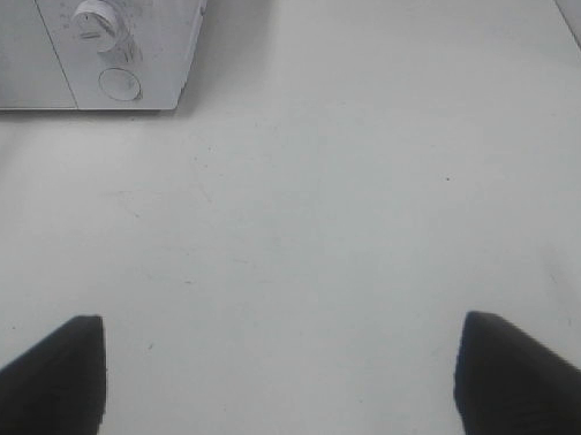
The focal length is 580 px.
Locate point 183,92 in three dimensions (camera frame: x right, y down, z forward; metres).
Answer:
(-0.106, -0.124, 0.566)

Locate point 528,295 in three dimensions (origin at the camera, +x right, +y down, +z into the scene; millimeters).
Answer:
(166, 54, 410)

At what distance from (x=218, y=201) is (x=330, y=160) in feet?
0.345

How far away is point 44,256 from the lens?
1.449 feet

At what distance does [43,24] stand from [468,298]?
1.283 ft

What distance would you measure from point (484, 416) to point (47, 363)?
0.078 m

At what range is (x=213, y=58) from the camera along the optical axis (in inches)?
23.84

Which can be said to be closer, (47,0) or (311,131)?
(47,0)

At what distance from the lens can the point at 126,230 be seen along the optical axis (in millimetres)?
456

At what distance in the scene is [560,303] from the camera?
0.405 m

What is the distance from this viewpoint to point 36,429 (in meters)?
0.088

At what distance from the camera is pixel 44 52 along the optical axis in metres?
0.482

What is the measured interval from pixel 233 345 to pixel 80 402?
290mm

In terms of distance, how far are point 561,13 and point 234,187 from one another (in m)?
0.440

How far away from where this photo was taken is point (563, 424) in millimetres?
83

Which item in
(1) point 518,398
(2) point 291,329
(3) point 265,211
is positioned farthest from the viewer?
(3) point 265,211

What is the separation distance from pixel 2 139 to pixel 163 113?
14.7cm

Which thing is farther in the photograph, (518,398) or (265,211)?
(265,211)

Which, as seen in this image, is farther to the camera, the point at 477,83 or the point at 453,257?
the point at 477,83

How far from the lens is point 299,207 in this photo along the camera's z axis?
46.6 centimetres

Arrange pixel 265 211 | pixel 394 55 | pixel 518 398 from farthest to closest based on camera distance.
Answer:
pixel 394 55
pixel 265 211
pixel 518 398

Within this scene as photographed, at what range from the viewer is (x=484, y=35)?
0.621m

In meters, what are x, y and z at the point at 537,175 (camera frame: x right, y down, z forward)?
(0.206, -0.035, 0.485)
